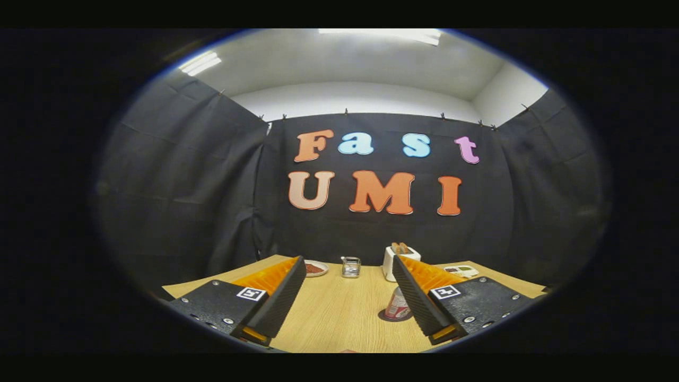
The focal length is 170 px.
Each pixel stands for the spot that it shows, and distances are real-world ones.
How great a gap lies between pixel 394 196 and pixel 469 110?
5.326ft

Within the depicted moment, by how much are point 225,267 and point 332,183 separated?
97.3cm

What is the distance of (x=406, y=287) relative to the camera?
0.328ft

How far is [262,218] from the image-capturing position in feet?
3.55

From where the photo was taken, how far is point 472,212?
2.773 feet

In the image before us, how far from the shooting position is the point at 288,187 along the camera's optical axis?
3.558 ft

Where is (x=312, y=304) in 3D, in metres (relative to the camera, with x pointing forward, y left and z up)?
(0.473, 0.102, -0.408)

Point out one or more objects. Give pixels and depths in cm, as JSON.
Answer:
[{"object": "dark round coaster", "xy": [382, 315], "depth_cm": 40.8}]

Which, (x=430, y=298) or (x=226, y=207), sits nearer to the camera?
(x=430, y=298)

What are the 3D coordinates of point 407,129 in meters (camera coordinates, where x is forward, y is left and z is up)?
(0.991, -0.416, 0.508)

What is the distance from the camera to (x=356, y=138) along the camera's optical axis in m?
1.04

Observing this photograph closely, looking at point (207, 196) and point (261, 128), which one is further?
point (261, 128)

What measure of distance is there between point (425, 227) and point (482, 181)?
1.760 ft

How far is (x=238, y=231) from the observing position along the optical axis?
3.222 ft

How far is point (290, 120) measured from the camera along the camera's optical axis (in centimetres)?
116.4

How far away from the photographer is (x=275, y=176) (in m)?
1.10

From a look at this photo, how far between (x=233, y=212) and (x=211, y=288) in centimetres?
113.6

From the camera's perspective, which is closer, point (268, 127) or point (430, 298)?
point (430, 298)
